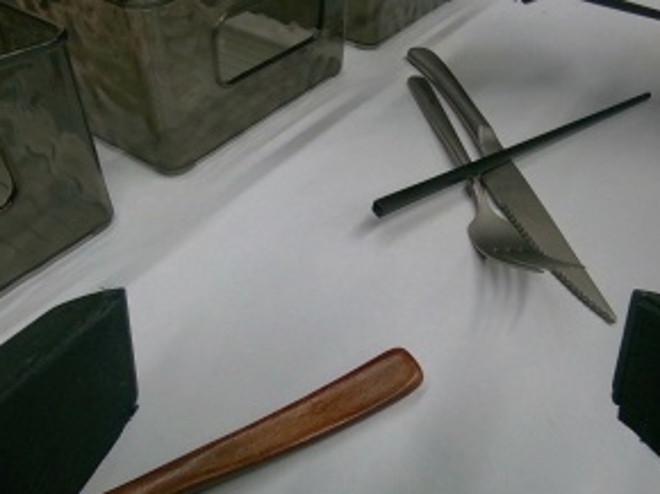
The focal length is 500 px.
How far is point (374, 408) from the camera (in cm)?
15.6
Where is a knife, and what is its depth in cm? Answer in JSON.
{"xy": [520, 203], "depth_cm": 23.2}
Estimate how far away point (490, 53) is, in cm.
34.6
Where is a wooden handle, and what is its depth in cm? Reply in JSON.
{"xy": [374, 385], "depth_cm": 16.0}
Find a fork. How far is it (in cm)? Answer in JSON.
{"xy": [499, 244], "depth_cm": 21.3}
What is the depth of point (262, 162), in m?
0.244
